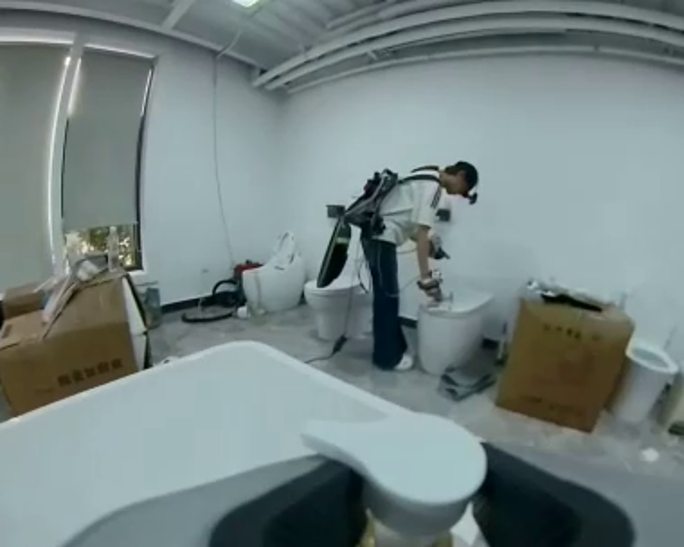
What's the z-distance of the surface at column 535, row 89 from the camera? (in feet)
about 5.0ft

Please determine whether the surface at column 249, row 81 is closer to the camera than the surface at column 353, row 337. Write 1 for yes and 0 for no.
0

At what distance from the camera does the surface at column 503, row 63 appear? (in feet)
about 5.4ft

How far from the camera would you say the surface at column 562, row 261 is? (in feet)
about 5.1ft

What's the distance to the surface at column 319, row 132 from the camera position? (in feet)
about 9.4ft

Depth estimate for the surface at column 409, row 189, please. (in feet)
about 4.8ft

